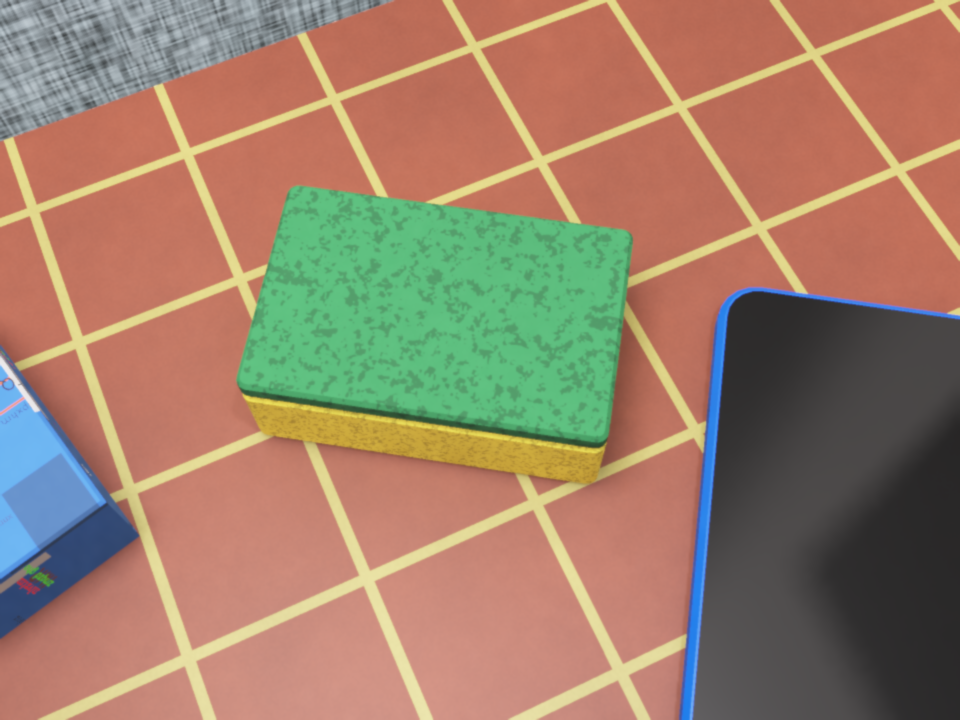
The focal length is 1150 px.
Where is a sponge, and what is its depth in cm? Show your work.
Pixel: (439, 333)
Edge pixels: (257, 303), (617, 358)
Span in the image = √((617 − 257)² + (358 − 303)²) = 364 px
True span ≈ 8.5 cm
Distance from the camera = focal length × true span ÷ span in the image = 1150 × 8.5 ÷ 364 = 26.9 cm
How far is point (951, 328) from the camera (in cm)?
29.2
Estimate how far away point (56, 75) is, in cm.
54.8
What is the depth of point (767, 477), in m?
0.276
